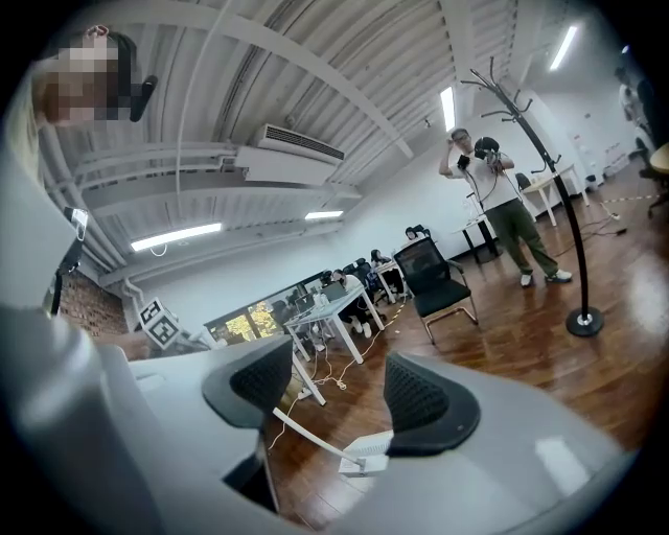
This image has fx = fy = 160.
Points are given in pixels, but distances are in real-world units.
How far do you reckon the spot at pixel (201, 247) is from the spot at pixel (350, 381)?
roughly 2.92 m
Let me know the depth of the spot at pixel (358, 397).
roughly 1.15 m
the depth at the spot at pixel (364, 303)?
roughly 2.33 m
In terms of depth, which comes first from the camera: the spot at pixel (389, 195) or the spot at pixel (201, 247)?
the spot at pixel (201, 247)
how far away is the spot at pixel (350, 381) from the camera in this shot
roughly 1.41 m
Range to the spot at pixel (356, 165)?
roughly 3.07 m
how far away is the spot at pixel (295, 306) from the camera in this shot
roughly 2.79 m
